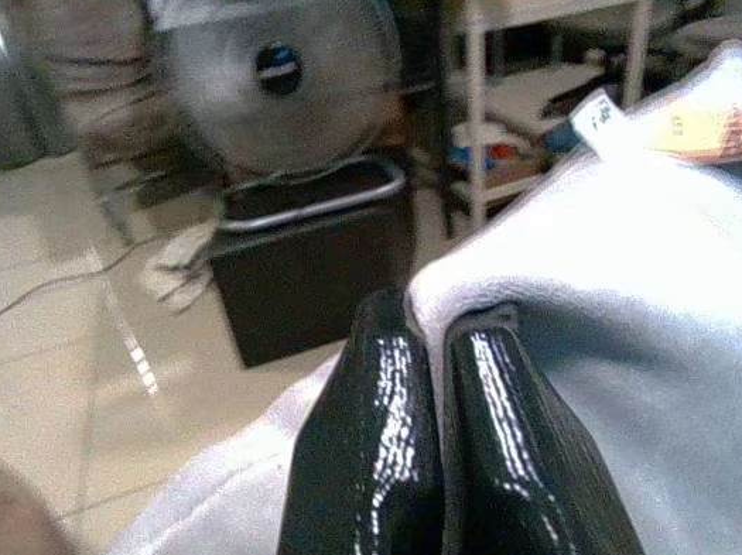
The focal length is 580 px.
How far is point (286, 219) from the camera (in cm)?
110.8
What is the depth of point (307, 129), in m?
1.094
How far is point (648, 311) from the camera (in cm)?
9.2
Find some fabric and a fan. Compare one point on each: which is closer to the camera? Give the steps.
Fabric: at (662, 277), depth ≈ 10.0 cm
Fan: at (281, 61), depth ≈ 102.2 cm
Depths: 10.0 < 102.2
Closer: fabric
